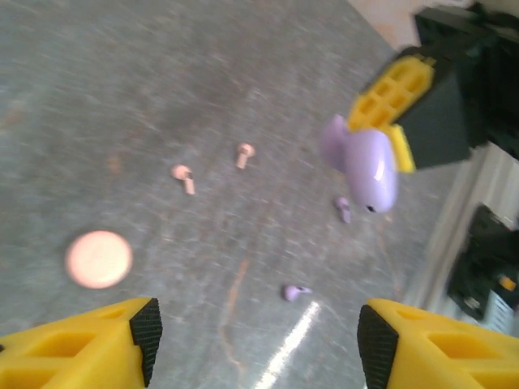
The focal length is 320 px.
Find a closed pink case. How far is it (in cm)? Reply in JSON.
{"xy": [98, 258], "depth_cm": 26.8}
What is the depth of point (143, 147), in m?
0.341
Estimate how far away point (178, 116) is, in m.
0.372
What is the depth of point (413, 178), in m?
0.502
